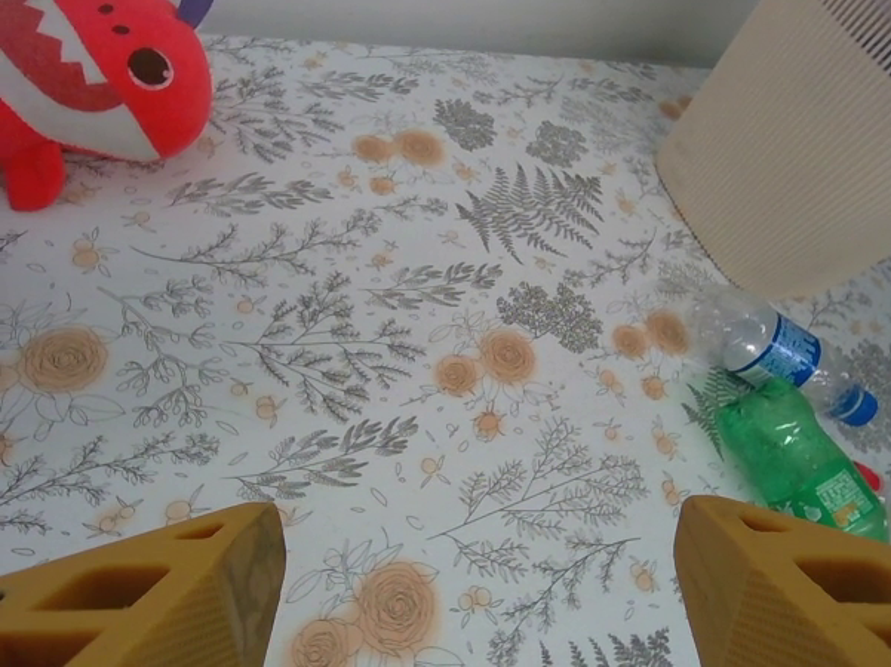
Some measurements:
Input: Relative to my fingertips, how far to the side is the red cap near x=870, y=478? Tell me briefly.
Output: Approximately 28.1 centimeters to the right.
Input: Identify whether the red plush toy near x=104, y=62 is left or right of the gripper in the image. Tell me briefly.
Output: Left, judging by the image.
Input: Give the lateral move that would center the gripper on the green bottle near x=805, y=478. Tell me briefly.
Output: Just about 21.4 centimeters to the right.
Input: If the end effector travels 10 centimeters straight along where it's pointed, does it stop short of the red plush toy near x=104, y=62?
Output: yes
Input: Along the gripper's pointing direction, would the green bottle near x=805, y=478 lie beyond a 50 centimeters advance?
Output: no
